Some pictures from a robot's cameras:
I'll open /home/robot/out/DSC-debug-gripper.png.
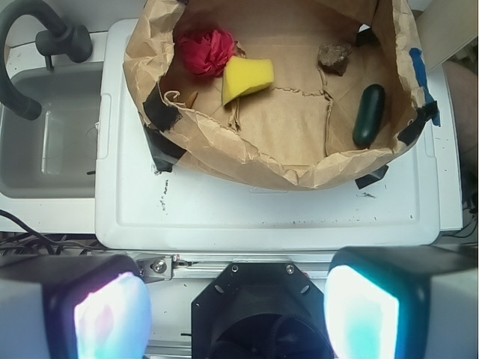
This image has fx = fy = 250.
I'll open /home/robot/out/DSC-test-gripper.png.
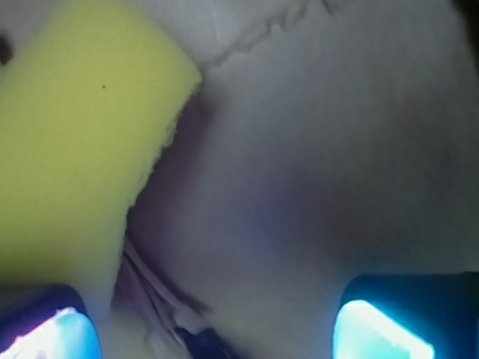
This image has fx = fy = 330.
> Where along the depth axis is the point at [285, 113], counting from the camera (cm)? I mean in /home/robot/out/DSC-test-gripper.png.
Approximately 8.7cm.
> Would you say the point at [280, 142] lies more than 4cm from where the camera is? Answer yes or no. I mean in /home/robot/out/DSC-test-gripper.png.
Yes.
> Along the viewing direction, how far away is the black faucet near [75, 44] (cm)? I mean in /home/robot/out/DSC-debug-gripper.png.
Approximately 29.4cm.
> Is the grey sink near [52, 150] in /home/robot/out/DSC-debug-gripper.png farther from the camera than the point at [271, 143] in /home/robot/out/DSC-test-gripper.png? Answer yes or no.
Yes.
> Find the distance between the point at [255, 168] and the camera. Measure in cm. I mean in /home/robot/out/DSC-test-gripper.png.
Approximately 8.9cm.
